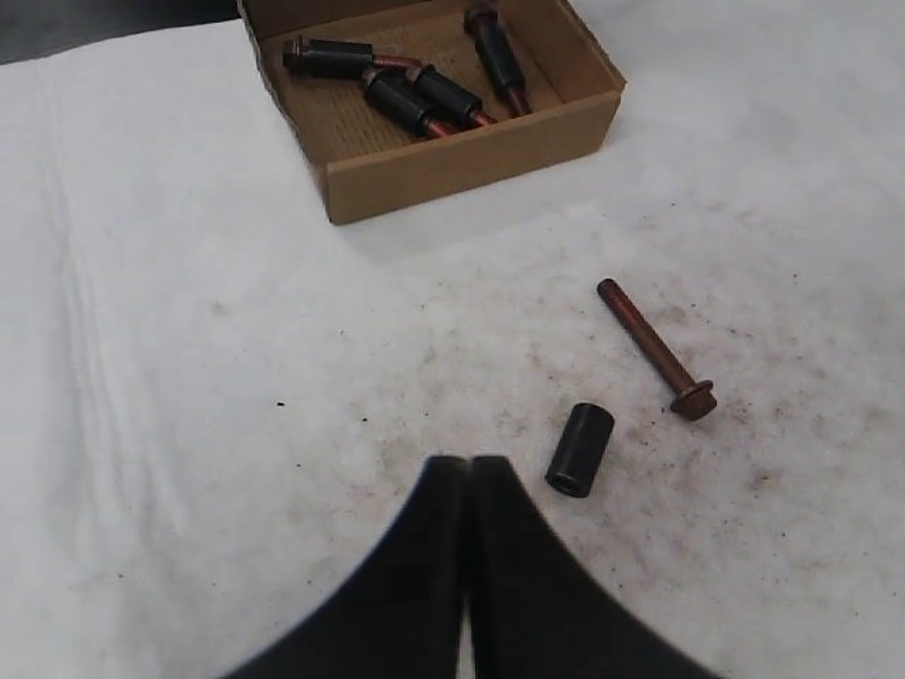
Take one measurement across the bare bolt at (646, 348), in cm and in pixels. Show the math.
Actual size ~ 6.4 cm
Endpoints: (609, 310), (708, 413)
Apparent size = sqrt((708 - 609)**2 + (413 - 310)**2) = 143 px
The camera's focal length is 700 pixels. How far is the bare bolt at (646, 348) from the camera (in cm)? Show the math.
Distance = focal length * actual size / apparent size = 700 * 6.4 / 143 = 31.3 cm
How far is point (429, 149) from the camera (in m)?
0.315
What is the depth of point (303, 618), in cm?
24.4
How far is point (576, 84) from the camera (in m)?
0.376
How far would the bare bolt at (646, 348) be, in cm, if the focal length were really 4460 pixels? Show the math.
Distance = focal length * actual size / apparent size = 4460 * 6.4 / 143 = 199.6 cm
